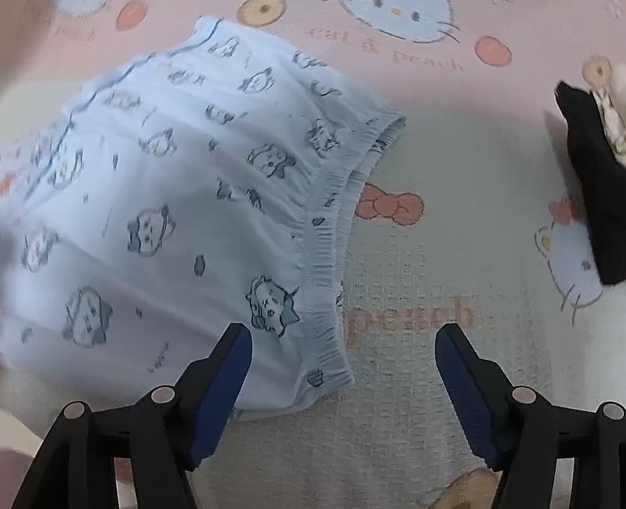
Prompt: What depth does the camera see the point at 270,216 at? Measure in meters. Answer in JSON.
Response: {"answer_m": 0.210}

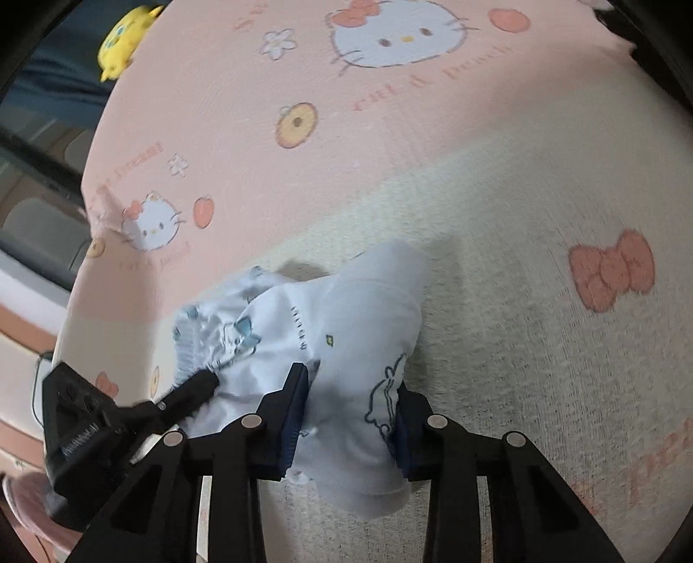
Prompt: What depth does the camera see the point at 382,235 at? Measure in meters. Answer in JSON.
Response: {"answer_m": 0.213}

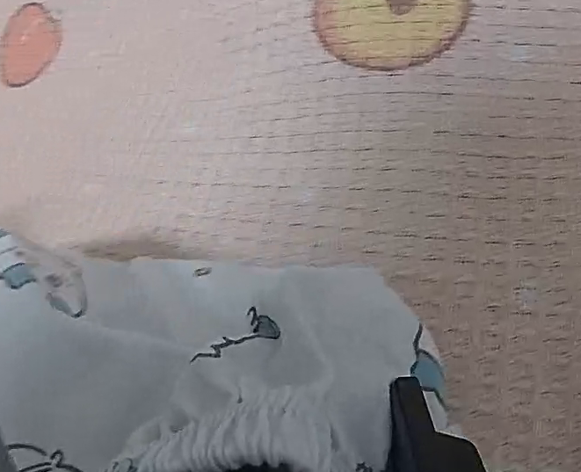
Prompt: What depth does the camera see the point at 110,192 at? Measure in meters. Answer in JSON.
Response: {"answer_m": 0.253}

